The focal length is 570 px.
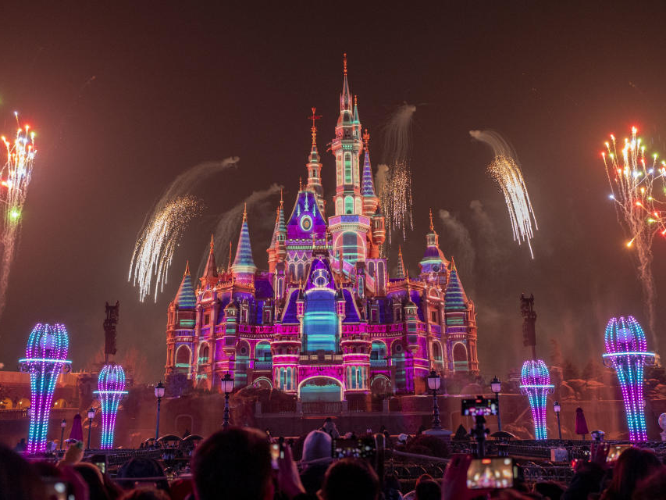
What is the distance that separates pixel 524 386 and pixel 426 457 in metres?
25.9

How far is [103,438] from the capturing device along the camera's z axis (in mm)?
41705

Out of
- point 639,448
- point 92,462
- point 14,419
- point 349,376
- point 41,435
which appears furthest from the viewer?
point 349,376

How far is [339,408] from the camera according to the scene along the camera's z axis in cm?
5649

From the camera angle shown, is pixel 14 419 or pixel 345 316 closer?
pixel 14 419

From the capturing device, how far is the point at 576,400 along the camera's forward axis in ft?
198

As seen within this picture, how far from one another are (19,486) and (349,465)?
2434mm

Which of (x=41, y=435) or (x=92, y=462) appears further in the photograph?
(x=41, y=435)

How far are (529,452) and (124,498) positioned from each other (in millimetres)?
29796

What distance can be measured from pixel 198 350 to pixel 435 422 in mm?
50646

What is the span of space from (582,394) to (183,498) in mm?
66238

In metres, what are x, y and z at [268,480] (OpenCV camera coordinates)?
(-0.38, 1.35, 3.35)

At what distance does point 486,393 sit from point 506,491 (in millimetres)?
63243

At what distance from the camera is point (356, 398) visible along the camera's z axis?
6273 centimetres

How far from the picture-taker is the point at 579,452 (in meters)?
24.9

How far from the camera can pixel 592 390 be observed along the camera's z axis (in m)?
62.7

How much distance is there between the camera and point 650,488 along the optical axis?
3124mm

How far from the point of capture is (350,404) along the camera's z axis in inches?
2446

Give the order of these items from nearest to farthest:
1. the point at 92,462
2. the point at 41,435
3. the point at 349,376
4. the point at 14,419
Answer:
1. the point at 92,462
2. the point at 41,435
3. the point at 14,419
4. the point at 349,376

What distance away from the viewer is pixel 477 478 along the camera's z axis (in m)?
4.68

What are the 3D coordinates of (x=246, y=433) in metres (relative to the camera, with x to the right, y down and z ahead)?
(-0.52, 1.10, 3.41)

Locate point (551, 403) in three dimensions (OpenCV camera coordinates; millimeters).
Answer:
(22667, 15944, 59164)

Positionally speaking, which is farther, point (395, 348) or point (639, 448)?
point (395, 348)
